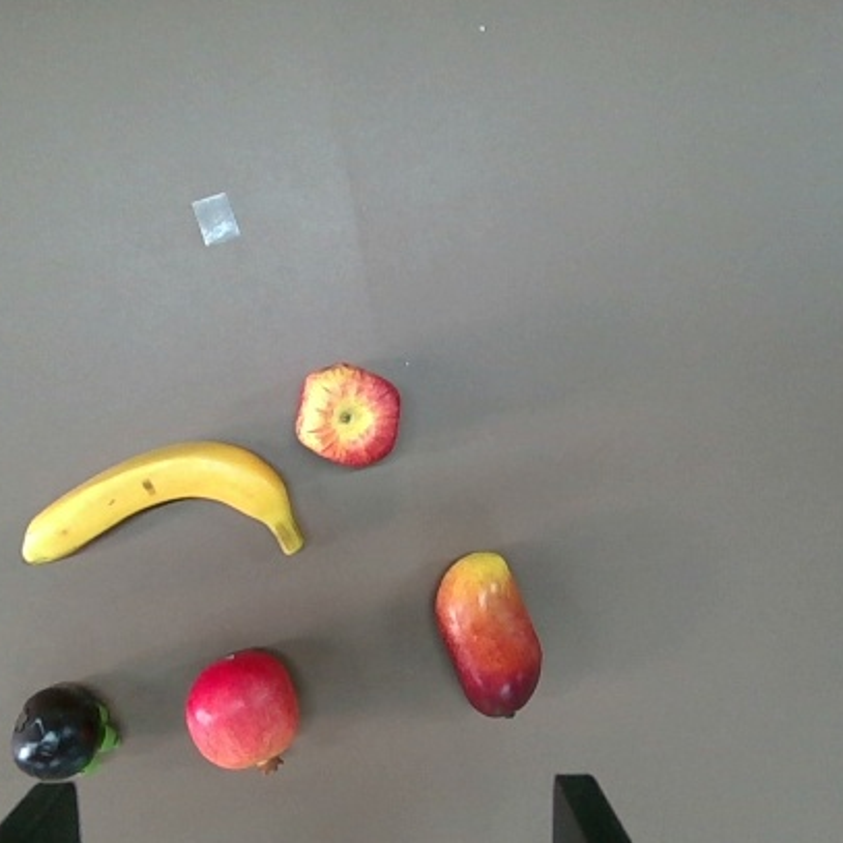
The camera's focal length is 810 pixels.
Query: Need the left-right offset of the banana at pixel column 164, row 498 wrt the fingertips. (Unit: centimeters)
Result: My estimate is 12.8cm to the left.
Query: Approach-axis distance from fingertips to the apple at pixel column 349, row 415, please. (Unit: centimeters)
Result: About 34.7cm, forward only.
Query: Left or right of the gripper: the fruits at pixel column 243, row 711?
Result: I'm going with left.
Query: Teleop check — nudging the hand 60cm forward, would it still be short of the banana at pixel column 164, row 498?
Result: no
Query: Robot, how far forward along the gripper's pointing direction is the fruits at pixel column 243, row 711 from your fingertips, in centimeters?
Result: I'd say 36.0cm.
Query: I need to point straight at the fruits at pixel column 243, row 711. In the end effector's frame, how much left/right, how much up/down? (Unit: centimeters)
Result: Move 7.7cm to the left and 11.6cm down.
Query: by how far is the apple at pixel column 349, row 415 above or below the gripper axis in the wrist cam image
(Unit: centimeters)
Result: Go 8.0cm up.
